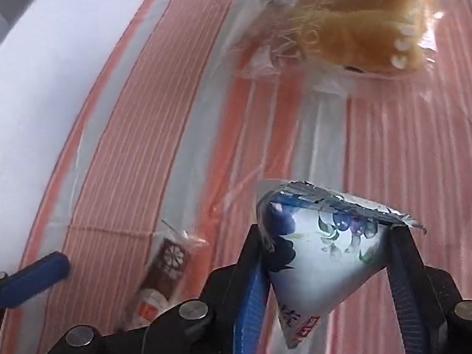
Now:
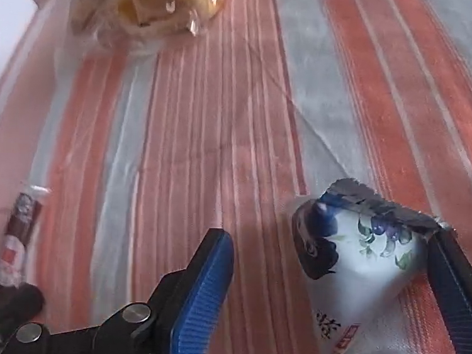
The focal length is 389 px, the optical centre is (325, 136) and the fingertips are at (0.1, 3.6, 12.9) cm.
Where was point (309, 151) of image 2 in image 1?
out of view
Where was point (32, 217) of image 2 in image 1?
[181, 271]
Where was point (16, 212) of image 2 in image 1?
[161, 262]
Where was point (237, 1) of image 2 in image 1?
[444, 54]
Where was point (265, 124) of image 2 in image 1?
out of view
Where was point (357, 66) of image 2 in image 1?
out of view
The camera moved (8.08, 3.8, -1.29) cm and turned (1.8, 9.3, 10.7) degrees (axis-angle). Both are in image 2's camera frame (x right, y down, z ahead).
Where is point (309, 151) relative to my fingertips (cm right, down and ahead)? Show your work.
Same point in image 1: out of view, so can't triangulate
Estimated depth ~ 15.8 cm
Right of the camera = (x - centre x) * depth / focal length = (309 - 325) * 15.8 / 389 = -0.6 cm
Down from the camera = (y - centre y) * depth / focal length = (151 - 136) * 15.8 / 389 = 0.6 cm
Offset = (right, down, depth) - fingertips = (-0.6, 0.6, 15.8) - (0.1, 3.6, 12.9) = (-0.7, -3.0, 2.9) cm
If I closed now, would that point be between the fingertips? no
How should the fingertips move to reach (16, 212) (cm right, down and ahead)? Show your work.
Same point in image 1: (161, 262)
Lens distortion: noticeable, but triangulation still works here
Without the rotation = (161, 262) rotated by (-1.8, -9.3, -10.7) degrees = (109, 324)
Disparity in y = 324 - 212 = 112 px
Pixels from centre = 324 - 136 = 188 px
Depth = (focal length * move down - pixels from centre * move ahead) / disparity = (389 * 3.8 - 188 * (-1.29)) / 112 = (1478.2 - (-242.52)) / 112 = 1720.72 / 112 = 15.4 cm
Right of the camera ~ -16.3 cm
Down from the camera ~ 4.0 cm
Offset = (right, down, depth) - fingertips = (-16.3, 4.0, 15.4) - (0.1, 3.6, 12.9) = (-16.4, 0.4, 2.5) cm
If I closed now, would that point be between the fingertips? no
